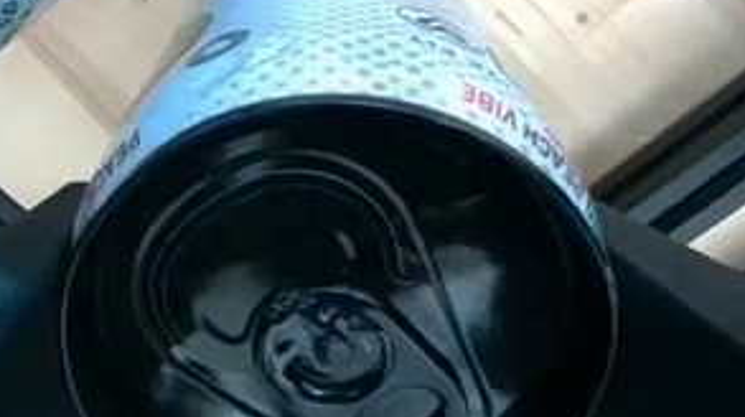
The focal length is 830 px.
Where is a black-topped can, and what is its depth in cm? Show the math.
Location: (339, 298)
Edges: (136, 117), (594, 401)
Span in pixels = √((594 - 136)² + (401 - 117)²) = 539 px
Real span ≈ 5.4 cm
Depth = focal length · real span / span in pixels = 830 · 5.4 / 539 = 8.3 cm
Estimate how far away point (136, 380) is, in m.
0.086
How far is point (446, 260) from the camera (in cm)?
8.1
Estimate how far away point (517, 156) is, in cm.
7.5
